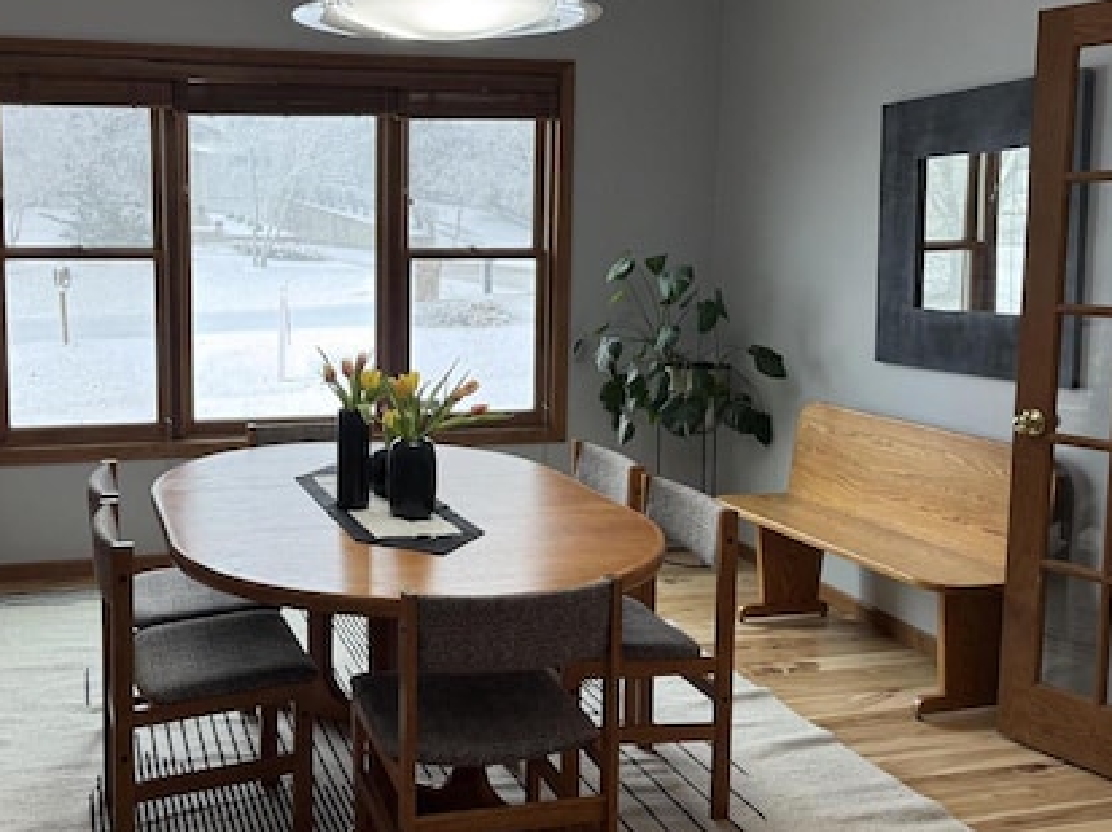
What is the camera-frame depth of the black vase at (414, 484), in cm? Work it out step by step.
Edges: (412, 439), (412, 520)
Real span parallel to the image plane ≈ 19.2 cm
Apparent span = 520 − 439 = 81 px
Focal length ≈ 1180 px
Distance from the camera = focal length × real span ÷ apparent span = 1180 × 19.2 ÷ 81 = 279.7 cm
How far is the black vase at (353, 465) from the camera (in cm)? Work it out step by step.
Edges: (353, 407), (353, 510)
Real span parallel to the image plane ≈ 25.0 cm
Apparent span = 510 − 407 = 103 px
Distance from the camera = focal length × real span ÷ apparent span = 1180 × 25.0 ÷ 103 = 286.4 cm
